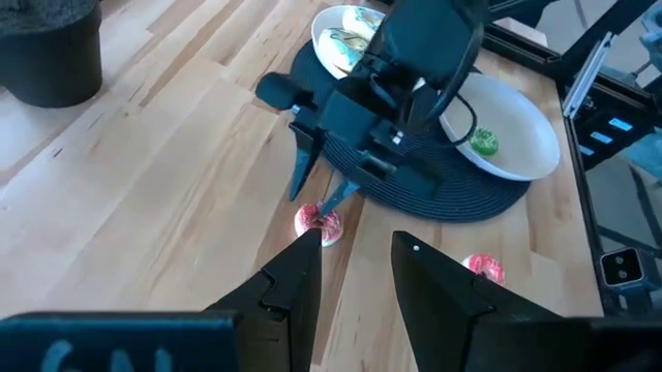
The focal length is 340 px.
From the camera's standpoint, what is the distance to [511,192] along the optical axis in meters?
0.46

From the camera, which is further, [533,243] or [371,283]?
[533,243]

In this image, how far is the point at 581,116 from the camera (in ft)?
2.34

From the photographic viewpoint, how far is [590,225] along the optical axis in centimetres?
47.3

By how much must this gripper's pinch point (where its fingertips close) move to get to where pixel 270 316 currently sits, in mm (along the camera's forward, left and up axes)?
(-53, 21, -2)

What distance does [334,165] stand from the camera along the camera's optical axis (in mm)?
399

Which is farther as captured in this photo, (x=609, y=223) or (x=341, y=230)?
(x=609, y=223)

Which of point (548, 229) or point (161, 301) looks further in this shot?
point (548, 229)

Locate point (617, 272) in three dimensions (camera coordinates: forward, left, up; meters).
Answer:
(0.402, -0.344, -0.100)

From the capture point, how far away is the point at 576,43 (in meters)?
0.62

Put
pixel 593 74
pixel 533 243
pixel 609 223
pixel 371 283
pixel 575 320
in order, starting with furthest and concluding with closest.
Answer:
pixel 609 223 > pixel 593 74 > pixel 533 243 > pixel 371 283 > pixel 575 320

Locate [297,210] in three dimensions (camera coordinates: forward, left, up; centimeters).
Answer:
(35.7, 3.8, -2.2)

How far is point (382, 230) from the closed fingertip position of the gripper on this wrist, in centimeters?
27.0

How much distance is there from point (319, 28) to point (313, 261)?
1.631 ft

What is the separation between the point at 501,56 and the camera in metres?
0.67

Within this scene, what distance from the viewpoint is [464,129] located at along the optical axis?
19.55 inches

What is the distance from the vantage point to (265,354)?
4.0 centimetres

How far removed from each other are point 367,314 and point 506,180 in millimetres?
289

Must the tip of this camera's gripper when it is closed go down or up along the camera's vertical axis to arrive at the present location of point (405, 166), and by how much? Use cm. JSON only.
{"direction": "up", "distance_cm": 3.9}

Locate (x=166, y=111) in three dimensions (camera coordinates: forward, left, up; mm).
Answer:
(376, 189, 89)

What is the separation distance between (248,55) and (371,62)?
0.26m

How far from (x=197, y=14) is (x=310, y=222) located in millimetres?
360

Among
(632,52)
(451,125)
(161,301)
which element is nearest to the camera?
(161,301)

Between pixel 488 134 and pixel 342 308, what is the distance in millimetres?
333

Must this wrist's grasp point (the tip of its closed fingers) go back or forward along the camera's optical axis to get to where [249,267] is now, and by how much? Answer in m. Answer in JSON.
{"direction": "forward", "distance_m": 0.203}

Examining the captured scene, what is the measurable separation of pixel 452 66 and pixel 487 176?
10.98 inches

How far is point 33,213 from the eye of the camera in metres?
0.28
